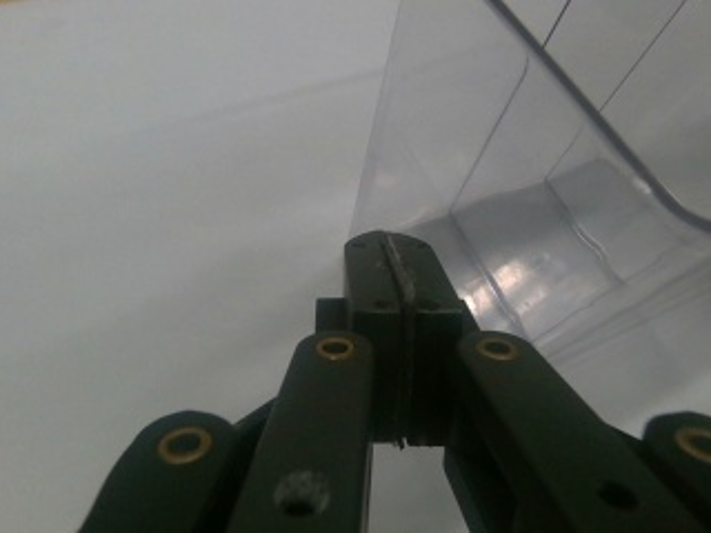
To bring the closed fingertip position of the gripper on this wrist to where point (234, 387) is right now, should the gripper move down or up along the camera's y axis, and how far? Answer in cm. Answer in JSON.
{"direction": "down", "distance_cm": 3.2}

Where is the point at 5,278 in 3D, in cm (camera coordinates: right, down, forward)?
(-10.5, 0.4, 13.9)

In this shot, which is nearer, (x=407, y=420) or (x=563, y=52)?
(x=407, y=420)

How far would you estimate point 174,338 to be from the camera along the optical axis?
0.137m

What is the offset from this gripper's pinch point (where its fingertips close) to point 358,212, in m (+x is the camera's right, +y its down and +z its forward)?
(-0.004, -0.021, 0.054)

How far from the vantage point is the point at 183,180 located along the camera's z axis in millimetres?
163

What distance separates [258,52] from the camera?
19.8cm

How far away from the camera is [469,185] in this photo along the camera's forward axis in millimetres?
178

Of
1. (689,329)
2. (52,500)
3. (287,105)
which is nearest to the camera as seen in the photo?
(52,500)

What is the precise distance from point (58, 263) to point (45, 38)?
0.345 ft

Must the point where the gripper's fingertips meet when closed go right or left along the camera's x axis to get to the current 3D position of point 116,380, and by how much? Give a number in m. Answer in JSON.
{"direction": "left", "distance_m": 0.071}

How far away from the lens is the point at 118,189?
0.158 meters

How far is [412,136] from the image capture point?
7.31 inches

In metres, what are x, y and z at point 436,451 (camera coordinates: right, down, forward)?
(0.022, 0.050, 0.130)

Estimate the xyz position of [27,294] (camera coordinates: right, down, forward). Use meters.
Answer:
(-0.097, 0.008, 0.138)

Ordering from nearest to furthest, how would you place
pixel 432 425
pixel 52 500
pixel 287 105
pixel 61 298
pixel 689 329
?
1. pixel 432 425
2. pixel 52 500
3. pixel 61 298
4. pixel 689 329
5. pixel 287 105

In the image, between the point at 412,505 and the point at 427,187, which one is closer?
the point at 412,505

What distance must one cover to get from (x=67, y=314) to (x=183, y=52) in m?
0.116

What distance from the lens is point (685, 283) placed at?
16.9 centimetres

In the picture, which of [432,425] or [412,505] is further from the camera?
[412,505]

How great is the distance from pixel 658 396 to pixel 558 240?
5.7 cm

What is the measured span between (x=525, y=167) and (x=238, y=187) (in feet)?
0.350

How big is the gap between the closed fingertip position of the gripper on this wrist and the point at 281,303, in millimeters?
46

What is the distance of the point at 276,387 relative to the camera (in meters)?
0.135

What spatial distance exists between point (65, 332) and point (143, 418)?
0.116 feet

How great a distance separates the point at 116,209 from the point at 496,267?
0.416 feet

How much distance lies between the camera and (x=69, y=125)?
168 millimetres
